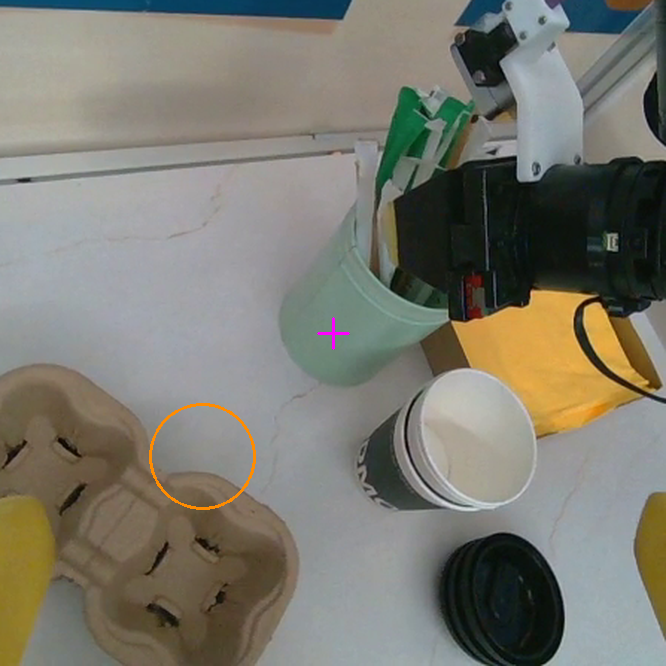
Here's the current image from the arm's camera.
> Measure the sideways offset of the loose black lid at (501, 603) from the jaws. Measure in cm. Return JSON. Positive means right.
{"right_cm": 12.3}
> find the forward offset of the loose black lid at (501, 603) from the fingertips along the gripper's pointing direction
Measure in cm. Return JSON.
{"answer_cm": 22.9}
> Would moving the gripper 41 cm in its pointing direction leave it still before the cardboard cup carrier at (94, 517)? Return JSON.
{"answer": false}
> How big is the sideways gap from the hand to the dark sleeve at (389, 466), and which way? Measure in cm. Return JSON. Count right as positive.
{"right_cm": 3.5}
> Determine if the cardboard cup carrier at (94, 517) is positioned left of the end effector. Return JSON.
{"answer": true}
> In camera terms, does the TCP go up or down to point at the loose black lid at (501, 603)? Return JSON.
{"answer": "down"}
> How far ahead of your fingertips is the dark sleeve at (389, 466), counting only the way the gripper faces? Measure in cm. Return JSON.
{"answer_cm": 24.4}
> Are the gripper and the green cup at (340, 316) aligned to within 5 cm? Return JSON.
{"answer": false}
